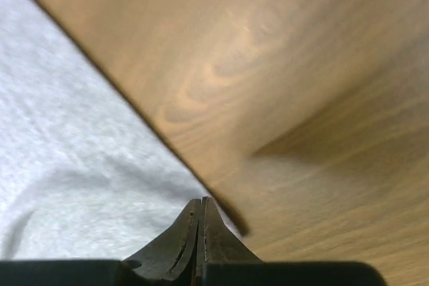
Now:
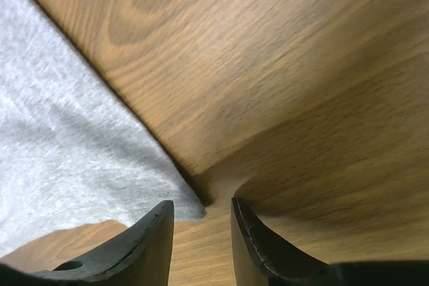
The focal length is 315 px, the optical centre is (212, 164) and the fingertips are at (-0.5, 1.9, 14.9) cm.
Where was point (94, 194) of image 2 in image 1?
[138, 232]
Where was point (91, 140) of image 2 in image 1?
[143, 185]
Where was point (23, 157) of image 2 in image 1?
[67, 203]
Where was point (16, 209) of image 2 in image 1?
[48, 253]
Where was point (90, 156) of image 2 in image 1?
[143, 199]
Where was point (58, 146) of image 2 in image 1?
[112, 191]
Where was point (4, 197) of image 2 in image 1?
[31, 243]
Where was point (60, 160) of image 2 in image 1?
[104, 203]
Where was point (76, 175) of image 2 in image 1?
[116, 218]
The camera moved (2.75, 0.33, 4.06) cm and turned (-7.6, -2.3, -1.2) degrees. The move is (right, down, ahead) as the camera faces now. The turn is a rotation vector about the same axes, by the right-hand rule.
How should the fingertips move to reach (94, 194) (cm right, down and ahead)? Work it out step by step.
Match in image 1: (138, 232)
Lens distortion: small
Without the rotation = (138, 232) rotated by (7.6, 2.3, 1.2) degrees = (152, 187)
Shift in x = 152 − 94 = 58 px
Pixels from centre = 152 − 212 = -60 px
Depth = (focal length × move right − pixels from centre × move ahead) / shift = (315 × 2.75 − (-60) × 4.06) / 58 = (866.25 − (-243.6)) / 58 = 1109.85 / 58 = 19.1 cm
Right of the camera = (x − centre x) × depth / focal length = (94 − 212) × 19.1 / 315 = -7.2 cm
Down from the camera = (y − centre y) × depth / focal length = (194 − 164) × 19.1 / 315 = 1.8 cm
Offset = (right, down, depth) − fingertips = (-7.2, 1.8, 19.1) − (-0.5, 1.9, 14.9) = (-6.7, -0.1, 4.2) cm
Would the fingertips close on that exact spot? no
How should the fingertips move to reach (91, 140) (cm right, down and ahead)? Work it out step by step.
Match in image 1: (143, 185)
Lens distortion: small
Without the rotation = (143, 185) rotated by (7.6, 2.3, 1.2) degrees = (156, 142)
Shift in x = 156 − 91 = 65 px
Pixels from centre = 156 − 212 = -56 px
Depth = (focal length × move right − pixels from centre × move ahead) / shift = (315 × 2.75 − (-56) × 4.06) / 65 = (866.25 − (-227.36)) / 65 = 1093.61 / 65 = 16.8 cm
Right of the camera = (x − centre x) × depth / focal length = (91 − 212) × 16.8 / 315 = -6.5 cm
Down from the camera = (y − centre y) × depth / focal length = (140 − 164) × 16.8 / 315 = -1.3 cm
Offset = (right, down, depth) − fingertips = (-6.5, -1.3, 16.8) − (-0.5, 1.9, 14.9) = (-6.0, -3.2, 1.9) cm
Would the fingertips close on that exact spot? no
